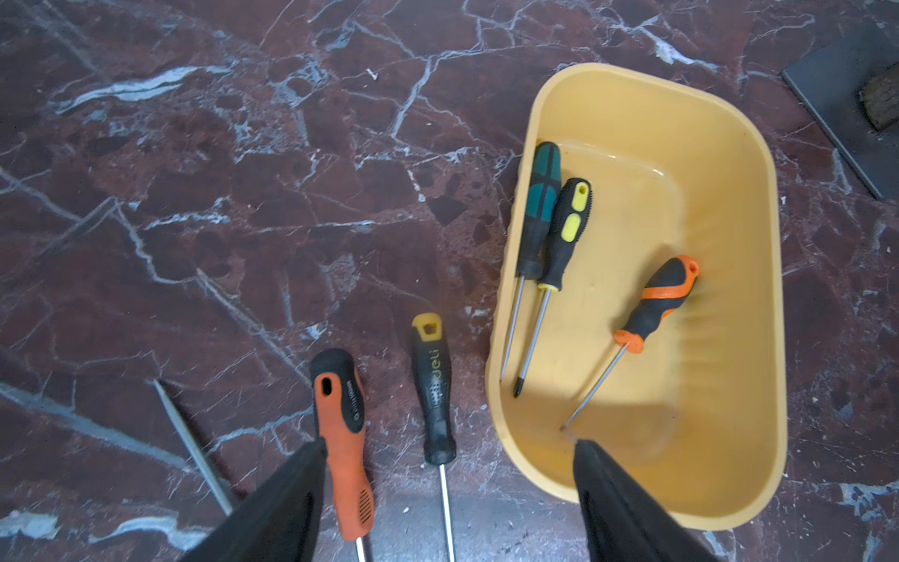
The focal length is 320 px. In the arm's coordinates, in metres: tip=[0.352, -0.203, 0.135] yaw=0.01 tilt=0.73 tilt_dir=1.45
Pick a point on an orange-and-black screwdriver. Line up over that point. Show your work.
Orange-and-black screwdriver: at (338, 387)
Going straight down, the gripper lands at: (428, 410)
Offset right in the picture ≈ -0.054 m
Offset up in the picture ≈ 0.014 m
Picture right, in the arm's axes = (cos(yaw), sin(yaw)) = (cos(0.01), sin(0.01)) = (1.000, 0.010)
Picture up, in the arm's axes = (-sin(yaw), cos(yaw)) = (-0.010, 1.000)
Move = offset right × picture right + offset up × picture up = -0.054 × (1.000, 0.010) + 0.014 × (-0.010, 1.000) = (-0.054, 0.013) m
New position = tip + move = (0.352, -0.203) + (-0.054, 0.013) = (0.298, -0.190) m
Distance to move = √((-0.054)² + 0.013²) = 0.056 m
Lined up to begin with (within 0.02 m)? 0.056 ≥ 0.02, so no
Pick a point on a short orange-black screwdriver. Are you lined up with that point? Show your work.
Short orange-black screwdriver: at (672, 282)
Going straight down, the gripper lands at: (428, 410)
Offset right in the picture ≈ 0.171 m
Offset up in the picture ≈ 0.078 m
Picture right, in the arm's axes = (cos(yaw), sin(yaw)) = (cos(0.01), sin(0.01)) = (1.000, 0.010)
Picture up, in the arm's axes = (-sin(yaw), cos(yaw)) = (-0.010, 1.000)
Move = offset right × picture right + offset up × picture up = 0.171 × (1.000, 0.010) + 0.078 × (-0.010, 1.000) = (0.170, 0.080) m
New position = tip + move = (0.352, -0.203) + (0.170, 0.080) = (0.522, -0.123) m
Distance to move = √(0.170² + 0.080²) = 0.188 m
Lined up (within 0.02 m)? 0.188 ≥ 0.02, so no
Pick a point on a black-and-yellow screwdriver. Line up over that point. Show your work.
Black-and-yellow screwdriver: at (576, 195)
Going straight down, the gripper lands at: (428, 410)
Offset right in the picture ≈ 0.103 m
Offset up in the picture ≈ 0.136 m
Picture right, in the arm's axes = (cos(yaw), sin(yaw)) = (cos(0.01), sin(0.01)) = (1.000, 0.010)
Picture up, in the arm's axes = (-sin(yaw), cos(yaw)) = (-0.010, 1.000)
Move = offset right × picture right + offset up × picture up = 0.103 × (1.000, 0.010) + 0.136 × (-0.010, 1.000) = (0.102, 0.137) m
New position = tip + move = (0.352, -0.203) + (0.102, 0.137) = (0.454, -0.066) m
Distance to move = √(0.102² + 0.137²) = 0.171 m
Lined up to begin with (within 0.02 m)? 0.171 ≥ 0.02, so no
